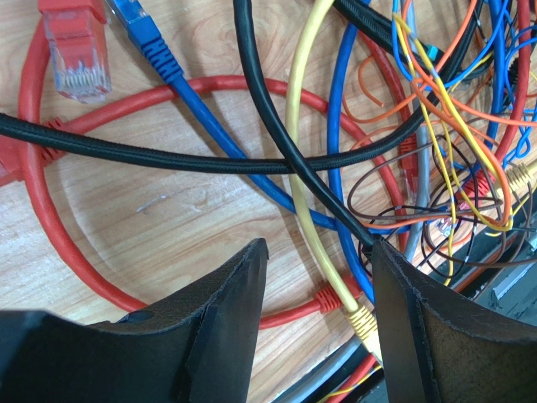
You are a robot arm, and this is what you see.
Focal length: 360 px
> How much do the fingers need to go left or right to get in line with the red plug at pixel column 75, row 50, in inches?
Relative to the jaws, the side-to-side position of the red plug at pixel column 75, row 50 is 2.5 inches to the left.
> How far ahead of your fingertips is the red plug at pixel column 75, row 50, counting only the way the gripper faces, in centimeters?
The axial distance from the jaws to the red plug at pixel column 75, row 50 is 1.0 centimeters.
